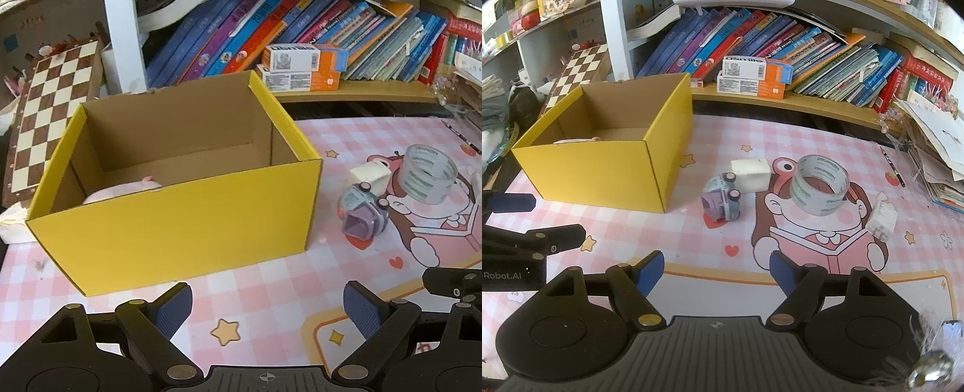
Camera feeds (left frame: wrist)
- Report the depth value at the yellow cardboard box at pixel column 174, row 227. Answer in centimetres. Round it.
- 22 cm.
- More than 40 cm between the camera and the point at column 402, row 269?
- No.
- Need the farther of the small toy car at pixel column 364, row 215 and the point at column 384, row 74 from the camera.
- The point at column 384, row 74.
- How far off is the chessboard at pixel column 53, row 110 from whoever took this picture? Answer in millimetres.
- 359 mm.
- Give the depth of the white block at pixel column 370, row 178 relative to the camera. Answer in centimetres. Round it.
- 31 cm.
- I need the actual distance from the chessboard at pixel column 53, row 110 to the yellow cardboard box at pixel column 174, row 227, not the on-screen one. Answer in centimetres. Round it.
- 31 cm.
